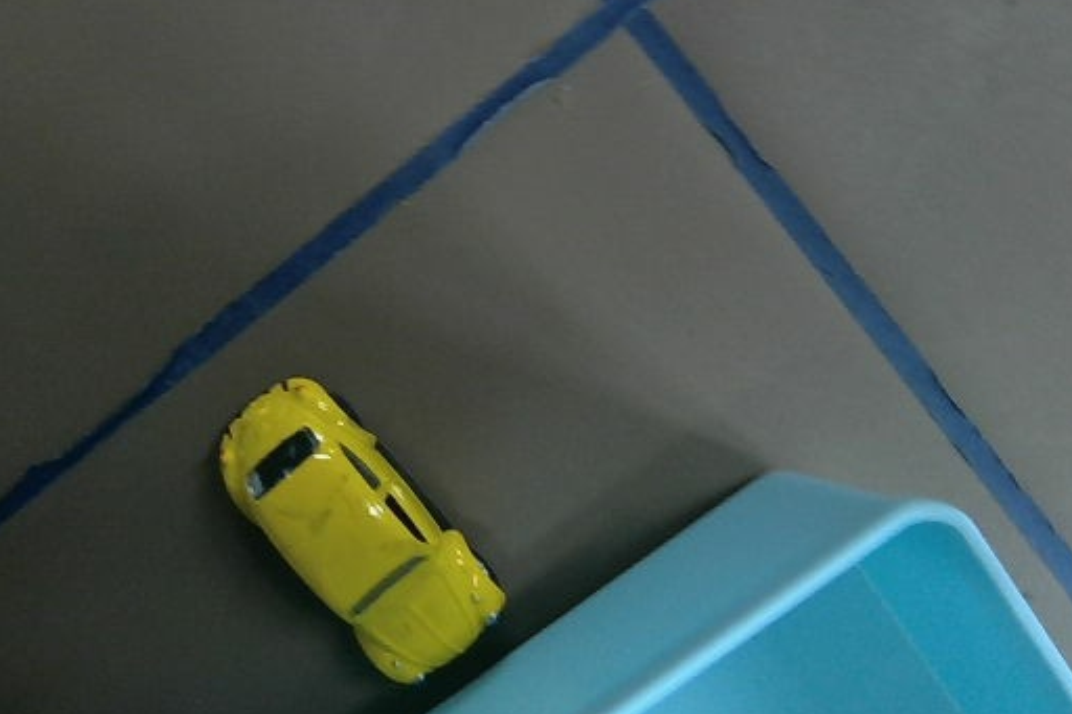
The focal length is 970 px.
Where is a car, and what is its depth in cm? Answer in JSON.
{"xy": [306, 472], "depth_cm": 29.4}
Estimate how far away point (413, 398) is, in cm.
33.1
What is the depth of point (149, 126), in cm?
32.4
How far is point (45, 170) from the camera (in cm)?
32.4
